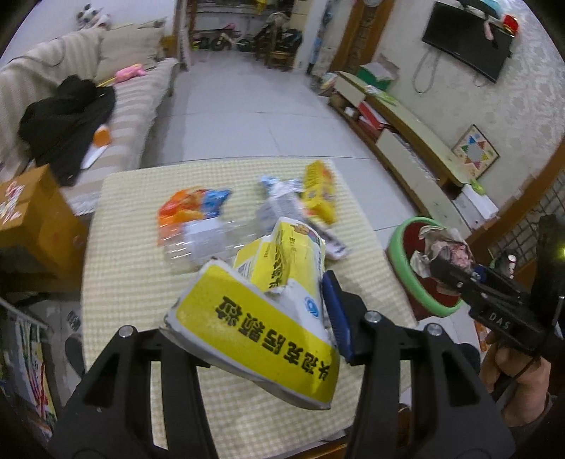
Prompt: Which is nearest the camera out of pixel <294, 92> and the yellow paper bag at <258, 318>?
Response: yellow paper bag at <258, 318>

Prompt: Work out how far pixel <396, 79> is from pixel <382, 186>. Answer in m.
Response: 1.172

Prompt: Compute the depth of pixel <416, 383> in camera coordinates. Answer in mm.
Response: 52

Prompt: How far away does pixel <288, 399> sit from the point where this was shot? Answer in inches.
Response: 2.4

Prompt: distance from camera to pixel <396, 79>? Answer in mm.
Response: 1500

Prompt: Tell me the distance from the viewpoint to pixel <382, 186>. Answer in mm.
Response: 1328

